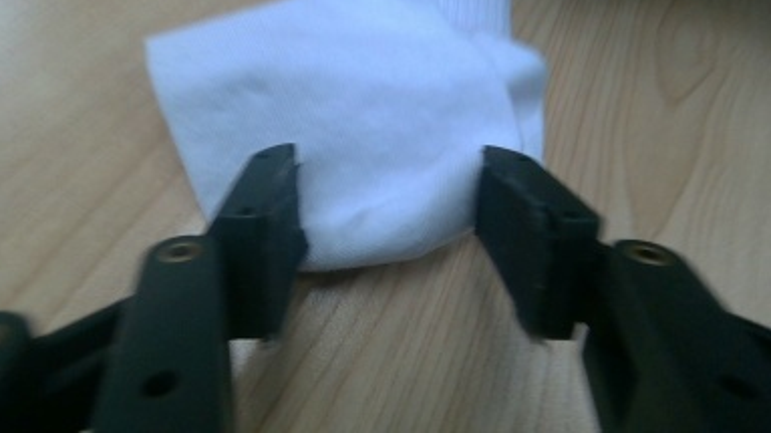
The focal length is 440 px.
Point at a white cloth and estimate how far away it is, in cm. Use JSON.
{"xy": [337, 71], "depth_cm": 10.5}
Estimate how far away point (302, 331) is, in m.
0.107
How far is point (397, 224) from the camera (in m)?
0.095
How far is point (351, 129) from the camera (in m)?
0.102
